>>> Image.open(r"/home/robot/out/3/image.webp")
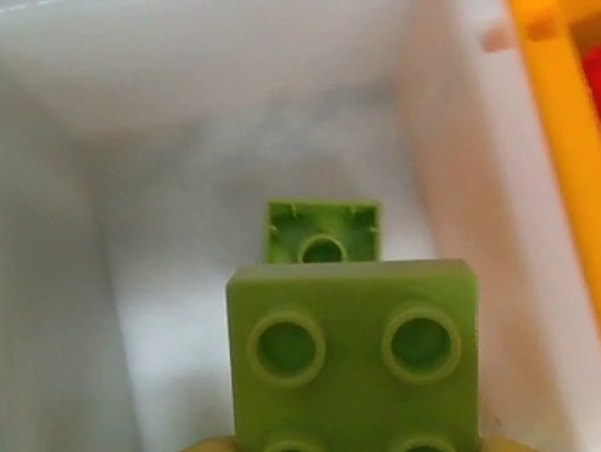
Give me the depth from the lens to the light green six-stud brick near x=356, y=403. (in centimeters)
8.3
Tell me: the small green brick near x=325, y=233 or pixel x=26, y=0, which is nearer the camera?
pixel x=26, y=0
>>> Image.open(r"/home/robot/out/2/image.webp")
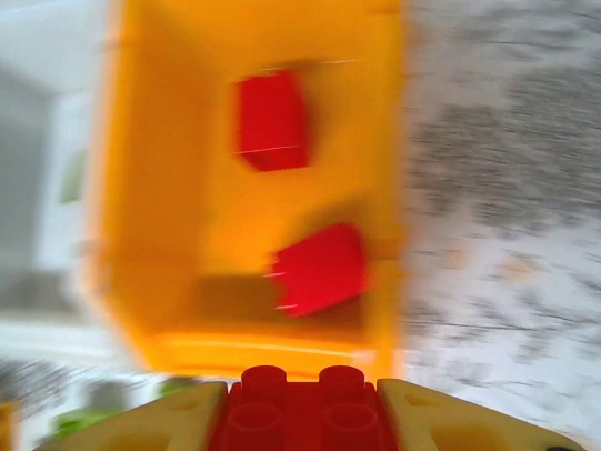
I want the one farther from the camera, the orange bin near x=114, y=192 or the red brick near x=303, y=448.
orange bin
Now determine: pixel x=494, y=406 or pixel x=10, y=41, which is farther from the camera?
pixel x=10, y=41
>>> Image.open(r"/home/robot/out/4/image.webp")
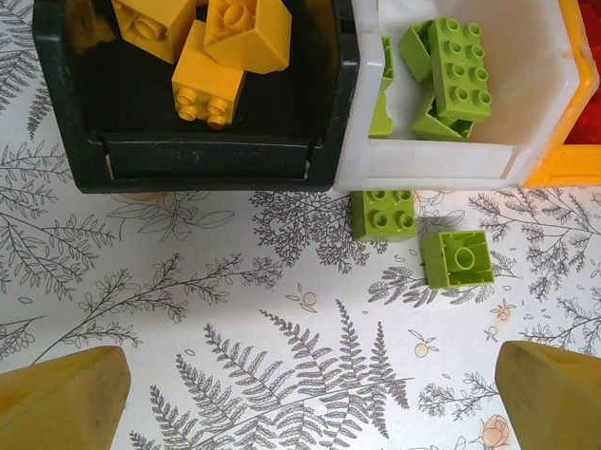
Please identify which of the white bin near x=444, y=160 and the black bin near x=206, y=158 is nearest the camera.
black bin
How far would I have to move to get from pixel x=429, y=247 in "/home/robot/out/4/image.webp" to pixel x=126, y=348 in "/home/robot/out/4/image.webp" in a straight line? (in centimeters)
17.2
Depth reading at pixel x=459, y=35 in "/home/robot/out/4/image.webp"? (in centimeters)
23.1
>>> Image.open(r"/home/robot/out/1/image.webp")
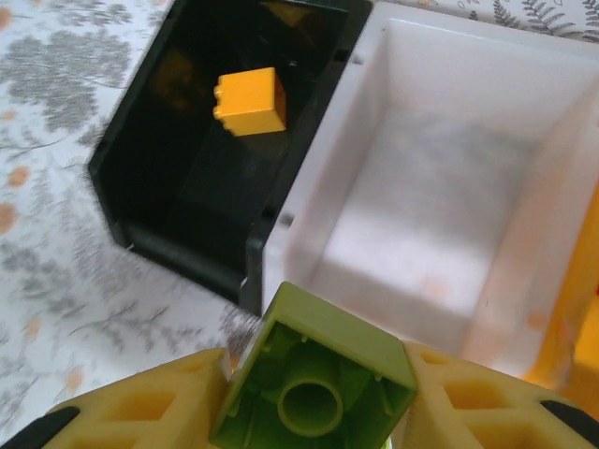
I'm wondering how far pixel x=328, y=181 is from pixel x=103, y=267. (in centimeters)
20.2
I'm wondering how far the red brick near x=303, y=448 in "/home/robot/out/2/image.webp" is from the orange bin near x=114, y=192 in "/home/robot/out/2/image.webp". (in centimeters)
13.8
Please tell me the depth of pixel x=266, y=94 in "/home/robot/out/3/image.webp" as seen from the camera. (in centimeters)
20.3
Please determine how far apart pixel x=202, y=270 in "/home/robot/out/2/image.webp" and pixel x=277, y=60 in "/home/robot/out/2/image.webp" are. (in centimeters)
12.0
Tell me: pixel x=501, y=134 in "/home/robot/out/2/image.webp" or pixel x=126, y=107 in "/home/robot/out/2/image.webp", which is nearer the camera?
pixel x=126, y=107 in "/home/robot/out/2/image.webp"
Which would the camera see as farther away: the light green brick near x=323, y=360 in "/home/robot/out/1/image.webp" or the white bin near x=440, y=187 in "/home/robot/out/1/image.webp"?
white bin
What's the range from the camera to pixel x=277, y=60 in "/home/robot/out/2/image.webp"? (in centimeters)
23.3
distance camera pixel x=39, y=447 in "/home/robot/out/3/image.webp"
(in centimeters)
13.1
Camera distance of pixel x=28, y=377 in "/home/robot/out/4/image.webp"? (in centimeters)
7.5
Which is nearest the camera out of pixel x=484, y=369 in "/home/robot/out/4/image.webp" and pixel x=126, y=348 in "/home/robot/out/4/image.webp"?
pixel x=126, y=348 in "/home/robot/out/4/image.webp"
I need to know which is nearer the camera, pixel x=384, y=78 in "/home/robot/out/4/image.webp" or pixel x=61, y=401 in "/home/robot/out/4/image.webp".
pixel x=61, y=401 in "/home/robot/out/4/image.webp"
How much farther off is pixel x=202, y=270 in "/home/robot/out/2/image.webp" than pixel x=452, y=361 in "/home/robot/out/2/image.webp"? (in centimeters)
3.4
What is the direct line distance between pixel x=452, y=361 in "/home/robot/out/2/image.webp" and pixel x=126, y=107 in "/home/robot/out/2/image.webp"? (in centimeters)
18.5
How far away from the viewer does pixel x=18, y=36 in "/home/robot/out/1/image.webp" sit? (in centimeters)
36.3
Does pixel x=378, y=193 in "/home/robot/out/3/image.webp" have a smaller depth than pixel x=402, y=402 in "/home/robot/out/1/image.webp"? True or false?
False
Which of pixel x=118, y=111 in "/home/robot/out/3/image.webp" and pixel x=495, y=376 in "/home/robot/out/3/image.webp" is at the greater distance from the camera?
pixel x=118, y=111 in "/home/robot/out/3/image.webp"
